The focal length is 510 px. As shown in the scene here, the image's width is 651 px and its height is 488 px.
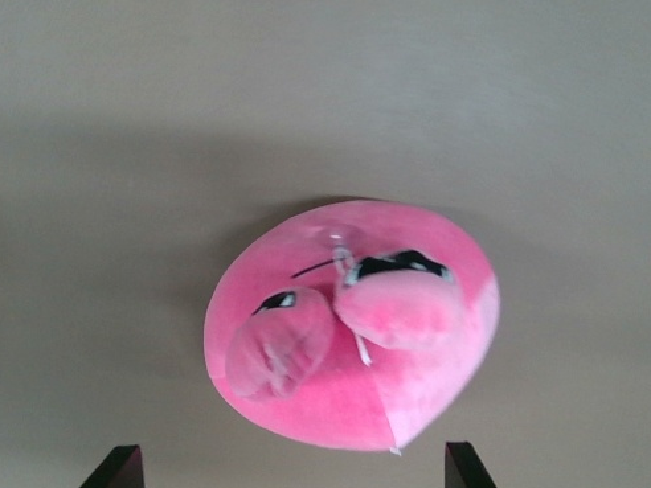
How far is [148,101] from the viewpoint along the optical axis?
13.88 inches

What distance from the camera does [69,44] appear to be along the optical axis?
344 mm

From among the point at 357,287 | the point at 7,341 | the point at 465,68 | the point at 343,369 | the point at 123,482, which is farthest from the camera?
the point at 7,341

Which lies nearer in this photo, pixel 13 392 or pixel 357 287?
pixel 357 287

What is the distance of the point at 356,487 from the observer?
1.409 ft

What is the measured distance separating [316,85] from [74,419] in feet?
1.081

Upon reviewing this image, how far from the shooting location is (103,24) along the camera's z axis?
13.42 inches

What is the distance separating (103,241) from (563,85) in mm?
341

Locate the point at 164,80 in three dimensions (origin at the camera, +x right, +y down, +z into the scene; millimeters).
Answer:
(-108, -110, 349)

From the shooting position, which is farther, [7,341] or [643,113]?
[7,341]

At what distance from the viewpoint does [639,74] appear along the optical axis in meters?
0.344

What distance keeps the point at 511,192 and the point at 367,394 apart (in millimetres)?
197

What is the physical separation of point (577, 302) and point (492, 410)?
110 millimetres

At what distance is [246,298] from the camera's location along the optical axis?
28.1 cm

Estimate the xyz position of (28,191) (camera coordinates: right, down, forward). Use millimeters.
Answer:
(-214, -38, 369)

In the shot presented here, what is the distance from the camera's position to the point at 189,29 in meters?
0.341

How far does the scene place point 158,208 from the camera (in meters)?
0.371

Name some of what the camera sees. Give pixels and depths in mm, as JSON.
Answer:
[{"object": "toy", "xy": [352, 323], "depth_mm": 217}]
